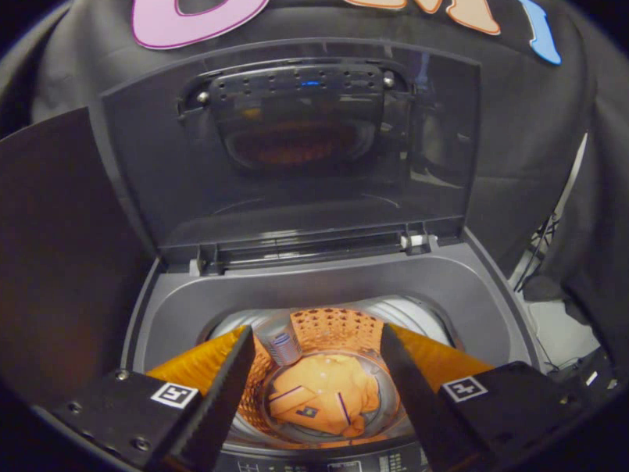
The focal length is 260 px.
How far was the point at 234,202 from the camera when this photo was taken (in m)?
0.228

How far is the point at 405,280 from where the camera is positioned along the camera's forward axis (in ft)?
0.914

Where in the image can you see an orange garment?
(323, 400)

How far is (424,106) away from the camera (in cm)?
17.7

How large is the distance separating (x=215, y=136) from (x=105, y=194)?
0.122 meters

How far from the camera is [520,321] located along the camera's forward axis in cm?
16.6

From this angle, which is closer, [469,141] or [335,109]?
[335,109]

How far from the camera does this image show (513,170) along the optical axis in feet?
1.490

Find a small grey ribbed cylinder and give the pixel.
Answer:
(284, 348)

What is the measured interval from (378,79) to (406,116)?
0.144 feet

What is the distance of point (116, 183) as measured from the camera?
18.4 cm

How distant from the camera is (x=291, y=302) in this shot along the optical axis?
0.278 metres

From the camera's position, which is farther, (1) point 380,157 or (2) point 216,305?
(2) point 216,305

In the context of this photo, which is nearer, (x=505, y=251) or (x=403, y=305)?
(x=403, y=305)

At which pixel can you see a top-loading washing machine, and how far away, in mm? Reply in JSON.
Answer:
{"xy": [331, 291], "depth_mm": 277}

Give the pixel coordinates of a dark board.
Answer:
(41, 252)

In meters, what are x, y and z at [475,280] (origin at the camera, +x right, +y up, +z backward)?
(0.167, -0.055, -0.226)

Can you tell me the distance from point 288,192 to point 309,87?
0.352 ft

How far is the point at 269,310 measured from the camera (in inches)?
11.01

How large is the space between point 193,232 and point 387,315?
240mm

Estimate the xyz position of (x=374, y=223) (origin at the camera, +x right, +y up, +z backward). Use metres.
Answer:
(0.062, 0.015, -0.258)
